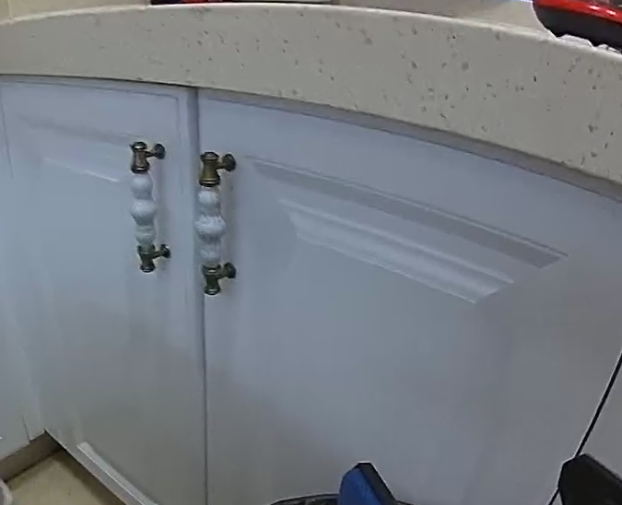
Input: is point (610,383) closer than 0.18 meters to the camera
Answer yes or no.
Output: no
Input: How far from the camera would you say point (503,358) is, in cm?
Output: About 34.6 centimeters from the camera.
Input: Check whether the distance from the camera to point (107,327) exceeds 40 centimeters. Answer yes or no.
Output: yes
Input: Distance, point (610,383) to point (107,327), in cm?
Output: About 51.9 centimeters apart.
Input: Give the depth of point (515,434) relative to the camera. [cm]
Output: The camera is 35.5 centimeters from point (515,434).
